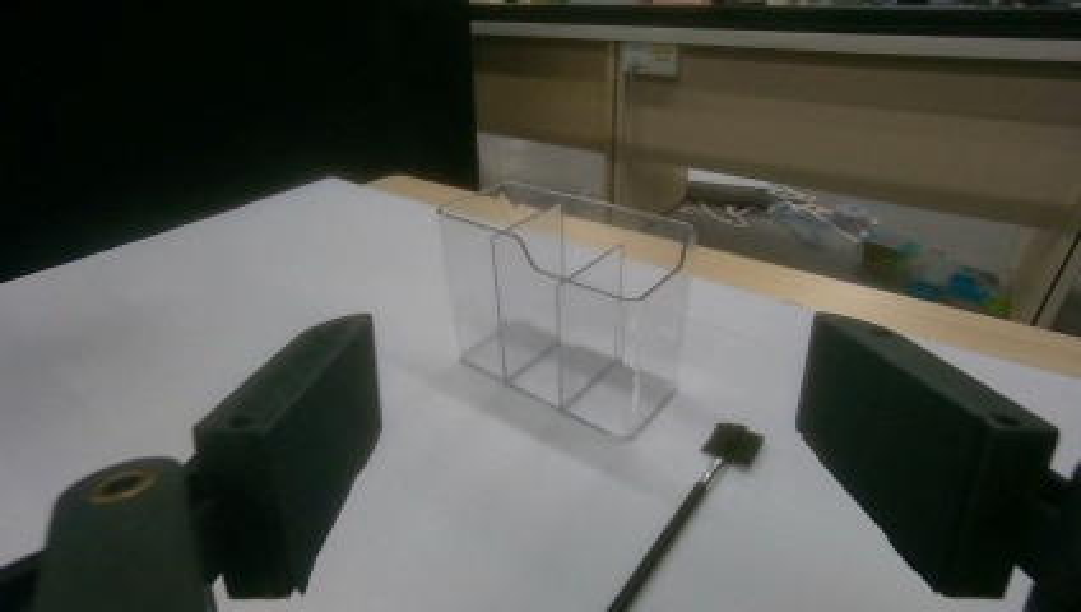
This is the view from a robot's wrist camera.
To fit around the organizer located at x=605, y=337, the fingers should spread 134mm.
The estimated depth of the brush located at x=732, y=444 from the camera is 284mm.
